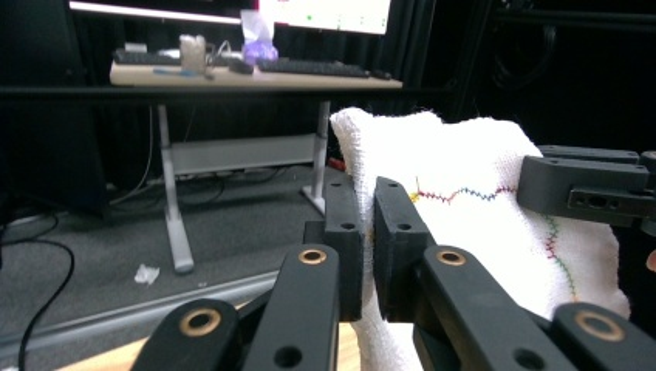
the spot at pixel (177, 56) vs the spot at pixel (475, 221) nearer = the spot at pixel (475, 221)
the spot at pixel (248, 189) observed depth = 194.0 centimetres
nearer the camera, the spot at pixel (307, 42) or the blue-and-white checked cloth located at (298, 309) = not found
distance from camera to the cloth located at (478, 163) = 15.3 centimetres
